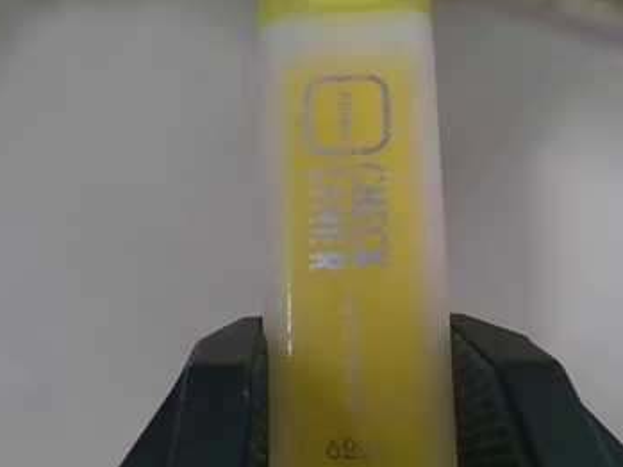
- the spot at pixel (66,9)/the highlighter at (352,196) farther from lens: the spot at pixel (66,9)
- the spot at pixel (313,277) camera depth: 88 mm
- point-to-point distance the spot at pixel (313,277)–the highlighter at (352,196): 11 mm
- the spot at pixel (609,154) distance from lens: 159 mm
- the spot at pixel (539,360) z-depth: 76 mm
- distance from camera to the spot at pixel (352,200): 90 mm
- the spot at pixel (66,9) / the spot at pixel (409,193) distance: 117 mm
